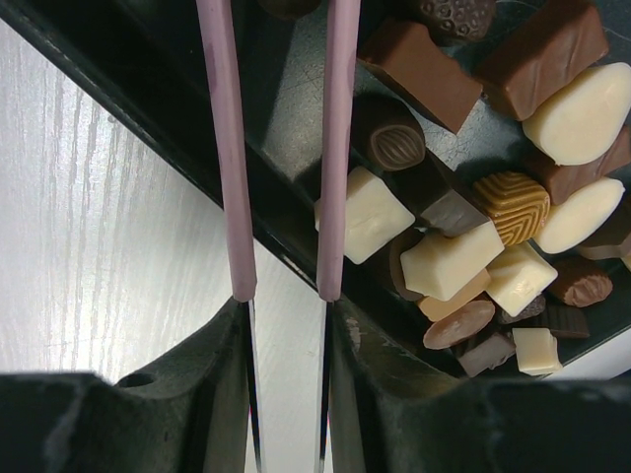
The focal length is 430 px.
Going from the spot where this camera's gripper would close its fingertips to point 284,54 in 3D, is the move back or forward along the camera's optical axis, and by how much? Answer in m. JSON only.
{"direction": "back", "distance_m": 0.024}

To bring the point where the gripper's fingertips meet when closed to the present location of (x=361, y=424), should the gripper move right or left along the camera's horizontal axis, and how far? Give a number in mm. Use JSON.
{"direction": "right", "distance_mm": 16}

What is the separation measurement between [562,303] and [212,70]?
20.7 centimetres

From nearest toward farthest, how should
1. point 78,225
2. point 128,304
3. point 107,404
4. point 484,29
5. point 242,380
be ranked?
point 107,404
point 242,380
point 484,29
point 78,225
point 128,304

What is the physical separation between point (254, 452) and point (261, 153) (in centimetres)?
19.4

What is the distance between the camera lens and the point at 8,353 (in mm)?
161

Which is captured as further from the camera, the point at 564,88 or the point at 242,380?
the point at 564,88

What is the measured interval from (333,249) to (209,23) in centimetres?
6.3

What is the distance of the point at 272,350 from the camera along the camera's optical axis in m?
0.203

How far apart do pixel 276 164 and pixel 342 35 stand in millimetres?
54

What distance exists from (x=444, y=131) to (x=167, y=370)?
12.5cm

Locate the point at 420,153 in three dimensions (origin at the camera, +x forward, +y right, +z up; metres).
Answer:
(0.140, 0.034, 0.027)

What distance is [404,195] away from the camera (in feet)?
0.485

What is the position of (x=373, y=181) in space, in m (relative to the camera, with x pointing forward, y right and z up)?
(0.139, 0.018, 0.018)

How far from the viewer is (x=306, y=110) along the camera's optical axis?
0.137m

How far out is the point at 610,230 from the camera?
0.187 metres

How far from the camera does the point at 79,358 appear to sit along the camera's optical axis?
173 mm

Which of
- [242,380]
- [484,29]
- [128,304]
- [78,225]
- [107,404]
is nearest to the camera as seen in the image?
[107,404]

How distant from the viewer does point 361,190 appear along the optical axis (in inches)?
5.49

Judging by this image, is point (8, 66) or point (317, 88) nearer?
point (8, 66)

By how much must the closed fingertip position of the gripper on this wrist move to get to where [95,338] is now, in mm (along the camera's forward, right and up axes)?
(20, -81, -23)

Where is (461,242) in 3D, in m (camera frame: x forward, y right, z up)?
(0.155, 0.052, -0.002)

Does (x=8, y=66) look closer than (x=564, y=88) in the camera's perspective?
Yes

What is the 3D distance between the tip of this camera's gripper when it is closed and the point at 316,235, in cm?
2.2

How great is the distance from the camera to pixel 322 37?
12.5cm

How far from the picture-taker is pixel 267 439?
25.0cm

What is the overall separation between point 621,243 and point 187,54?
0.608 ft
